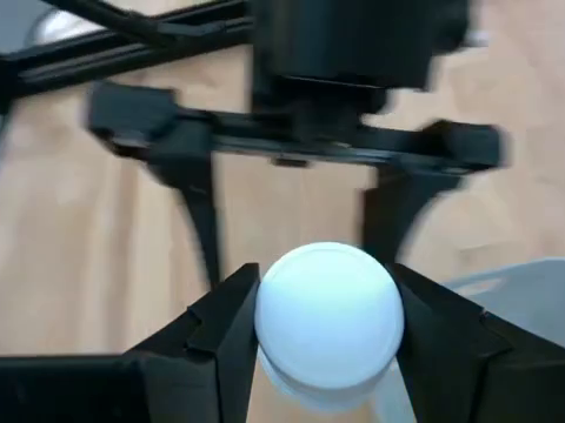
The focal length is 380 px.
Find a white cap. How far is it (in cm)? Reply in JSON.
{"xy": [330, 313], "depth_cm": 8.2}
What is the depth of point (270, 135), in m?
0.16
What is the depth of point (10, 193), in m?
0.41
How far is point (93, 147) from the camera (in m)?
0.42
